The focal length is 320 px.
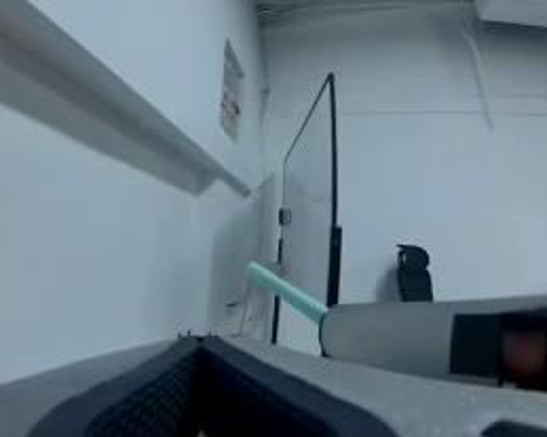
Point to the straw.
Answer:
[286, 292]

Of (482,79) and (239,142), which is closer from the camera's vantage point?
(239,142)

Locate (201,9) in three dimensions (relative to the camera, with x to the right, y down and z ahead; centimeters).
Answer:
(-29.9, -98.6, 128.2)

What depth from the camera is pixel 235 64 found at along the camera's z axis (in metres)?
1.946

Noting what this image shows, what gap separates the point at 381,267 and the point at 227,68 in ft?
5.614

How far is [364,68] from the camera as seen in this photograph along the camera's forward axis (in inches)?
96.00

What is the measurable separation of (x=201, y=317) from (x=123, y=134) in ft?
3.600

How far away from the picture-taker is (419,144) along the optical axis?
92.13 inches

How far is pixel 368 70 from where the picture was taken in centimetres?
243.1

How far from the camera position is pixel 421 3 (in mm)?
2316

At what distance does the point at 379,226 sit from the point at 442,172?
2.036 ft

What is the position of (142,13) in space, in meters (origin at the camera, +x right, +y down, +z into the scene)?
(-0.386, -0.647, 0.814)

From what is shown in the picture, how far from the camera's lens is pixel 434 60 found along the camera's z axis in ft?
7.715

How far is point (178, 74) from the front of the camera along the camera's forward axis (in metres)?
1.090

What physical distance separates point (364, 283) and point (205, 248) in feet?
3.994

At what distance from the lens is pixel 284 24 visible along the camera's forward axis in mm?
2566

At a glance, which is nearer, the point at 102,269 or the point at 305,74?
the point at 102,269

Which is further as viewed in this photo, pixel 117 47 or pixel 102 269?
pixel 102 269
